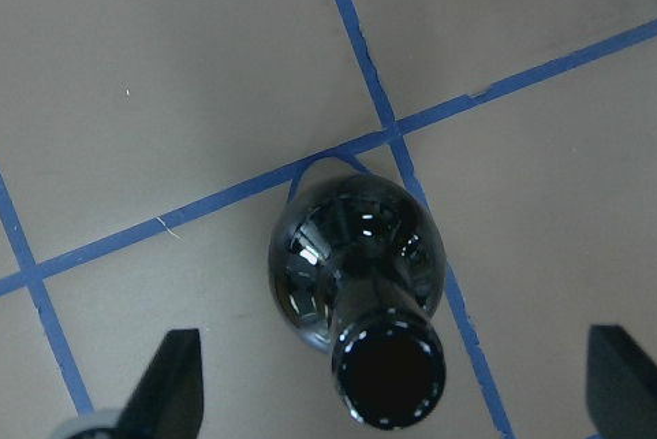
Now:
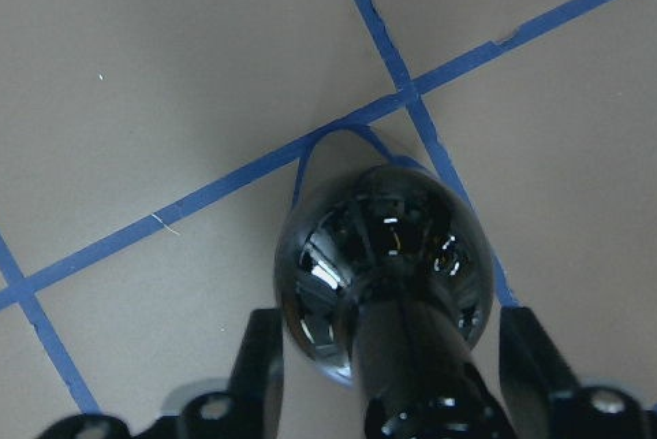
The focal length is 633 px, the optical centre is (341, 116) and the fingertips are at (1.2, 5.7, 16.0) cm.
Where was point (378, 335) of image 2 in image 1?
[353, 296]
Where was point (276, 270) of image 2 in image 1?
[269, 258]
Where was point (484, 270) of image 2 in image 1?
[437, 270]
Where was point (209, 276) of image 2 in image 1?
[201, 278]
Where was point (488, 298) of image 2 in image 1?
[437, 294]
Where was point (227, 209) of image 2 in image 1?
[224, 220]
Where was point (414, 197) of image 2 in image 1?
[388, 201]
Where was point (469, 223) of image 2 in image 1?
[432, 232]
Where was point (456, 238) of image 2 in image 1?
[419, 239]
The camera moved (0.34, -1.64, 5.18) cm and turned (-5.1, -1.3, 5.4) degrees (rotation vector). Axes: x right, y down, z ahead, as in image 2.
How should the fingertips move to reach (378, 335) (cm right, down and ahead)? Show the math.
Same point in image 1: (353, 296)
Lens distortion: small
Without the rotation = (353, 296) rotated by (5.1, 1.3, -5.4) degrees = (381, 234)
Shift in y = 234 - 335 = -101 px
Pixels from centre = 234 - 116 = 118 px
Depth = (focal length * move down - pixels from centre * move ahead) / shift = (633 * (-1.64) - 118 * 5.18) / (-101) = (-1038.12 - 611.24) / (-101) = -1649.36 / (-101) = 16.3 cm
Right of the camera = (x - centre x) * depth / focal length = (378 - 341) * 16.3 / 633 = 1.0 cm
Down from the camera = (y - centre y) * depth / focal length = (335 - 116) * 16.3 / 633 = 5.6 cm
Offset = (right, down, depth) - fingertips = (1.0, 5.6, 16.3) - (1.2, 5.7, 16.0) = (-0.2, -0.1, 0.3) cm
Between the fingers? yes
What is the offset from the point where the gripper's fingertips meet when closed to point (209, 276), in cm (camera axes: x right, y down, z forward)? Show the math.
Same point in image 1: (201, 278)
Lens distortion: small
Without the rotation = (201, 278) rotated by (5.1, 1.3, -5.4) degrees = (231, 230)
Shift in y = 230 - 276 = -46 px
Pixels from centre = 230 - 116 = 114 px
Depth = (focal length * move down - pixels from centre * move ahead) / shift = (633 * (-1.64) - 114 * 5.18) / (-46) = (-1038.12 - 590.52) / (-46) = -1628.64 / (-46) = 35.4 cm
Right of the camera = (x - centre x) * depth / focal length = (209 - 341) * 35.4 / 633 = -7.4 cm
Down from the camera = (y - centre y) * depth / focal length = (276 - 116) * 35.4 / 633 = 8.9 cm
Offset = (right, down, depth) - fingertips = (-7.4, 8.9, 35.4) - (1.2, 5.7, 16.0) = (-8.6, 3.2, 19.4) cm
Between the fingers? no
